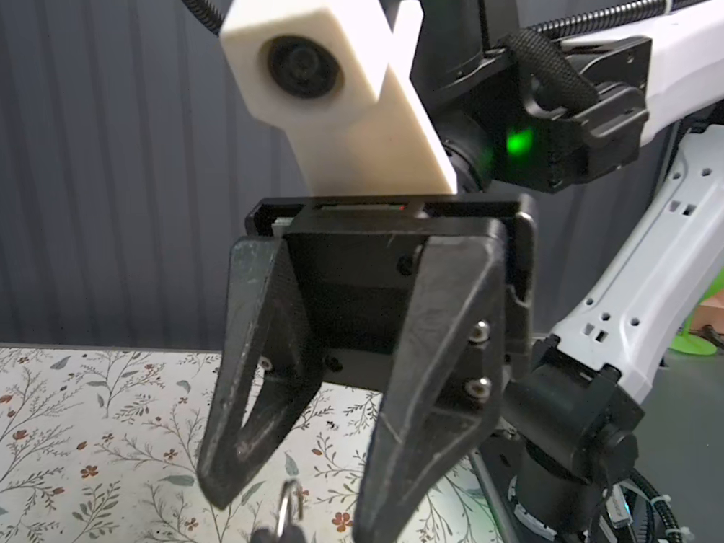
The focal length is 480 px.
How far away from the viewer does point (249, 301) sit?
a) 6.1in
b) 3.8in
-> a)
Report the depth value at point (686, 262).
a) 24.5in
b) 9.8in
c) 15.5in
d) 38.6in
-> c)
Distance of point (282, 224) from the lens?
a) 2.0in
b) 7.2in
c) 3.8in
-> b)
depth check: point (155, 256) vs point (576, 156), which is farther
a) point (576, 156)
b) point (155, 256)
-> b)
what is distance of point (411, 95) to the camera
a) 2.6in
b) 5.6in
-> b)
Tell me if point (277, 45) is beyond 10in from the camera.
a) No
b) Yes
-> a)
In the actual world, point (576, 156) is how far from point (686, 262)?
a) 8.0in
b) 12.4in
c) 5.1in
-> a)
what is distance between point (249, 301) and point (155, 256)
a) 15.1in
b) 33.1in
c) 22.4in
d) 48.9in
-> c)
